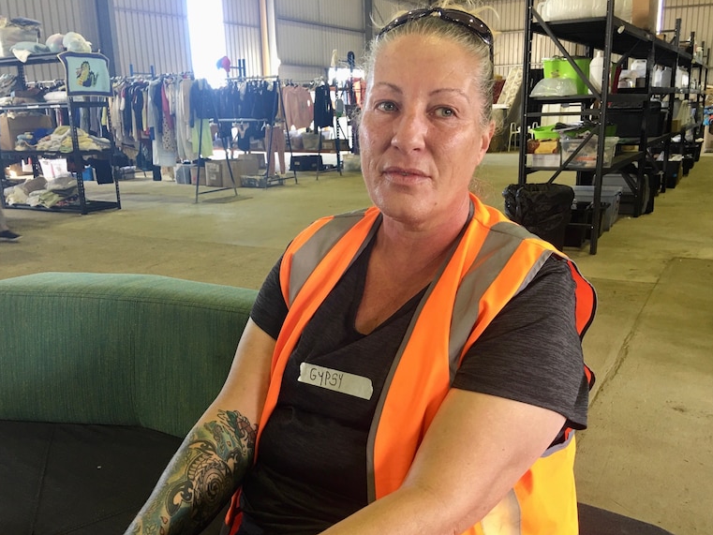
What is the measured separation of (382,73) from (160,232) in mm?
5248

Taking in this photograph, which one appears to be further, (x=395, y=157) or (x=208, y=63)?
(x=208, y=63)

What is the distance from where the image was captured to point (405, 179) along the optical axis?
1006 millimetres

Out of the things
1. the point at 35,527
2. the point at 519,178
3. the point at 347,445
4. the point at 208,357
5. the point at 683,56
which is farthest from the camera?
the point at 683,56

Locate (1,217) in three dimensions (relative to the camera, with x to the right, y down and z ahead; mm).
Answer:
(-3333, -466, 5823)

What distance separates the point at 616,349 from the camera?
2882mm

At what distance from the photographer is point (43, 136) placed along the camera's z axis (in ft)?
24.2

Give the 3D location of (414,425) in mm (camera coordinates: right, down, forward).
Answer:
(82, 225, 886)

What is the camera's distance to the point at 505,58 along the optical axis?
64.9ft

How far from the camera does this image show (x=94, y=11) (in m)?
11.9

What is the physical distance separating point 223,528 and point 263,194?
751 cm

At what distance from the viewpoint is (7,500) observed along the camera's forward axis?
1359 mm

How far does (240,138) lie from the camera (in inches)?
390

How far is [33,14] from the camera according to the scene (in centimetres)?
1089

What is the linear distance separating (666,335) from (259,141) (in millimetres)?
8290

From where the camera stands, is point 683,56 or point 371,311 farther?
point 683,56

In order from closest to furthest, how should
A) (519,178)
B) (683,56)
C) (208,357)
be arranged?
(208,357)
(519,178)
(683,56)

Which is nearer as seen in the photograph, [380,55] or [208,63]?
[380,55]

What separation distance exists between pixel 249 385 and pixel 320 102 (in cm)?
918

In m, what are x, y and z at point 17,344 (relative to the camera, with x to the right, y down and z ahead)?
(-0.91, 0.21, 1.67)

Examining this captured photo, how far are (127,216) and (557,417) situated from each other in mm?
6685

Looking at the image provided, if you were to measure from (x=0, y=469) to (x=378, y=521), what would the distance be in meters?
1.12

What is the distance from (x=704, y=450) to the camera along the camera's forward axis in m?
2.06
